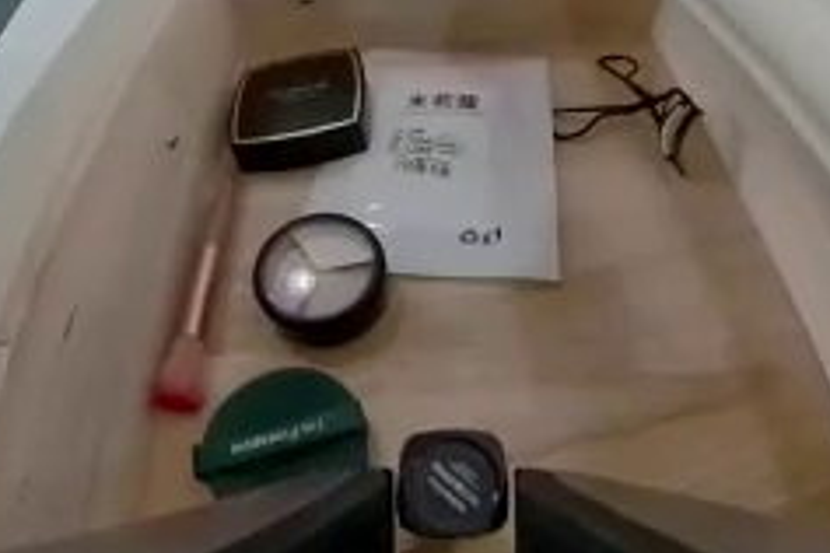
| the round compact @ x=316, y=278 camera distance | 186 mm |
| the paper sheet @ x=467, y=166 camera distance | 240 mm |
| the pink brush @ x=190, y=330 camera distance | 183 mm |
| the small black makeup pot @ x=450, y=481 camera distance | 99 mm |
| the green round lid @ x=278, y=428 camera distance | 153 mm |
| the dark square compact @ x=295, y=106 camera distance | 243 mm |
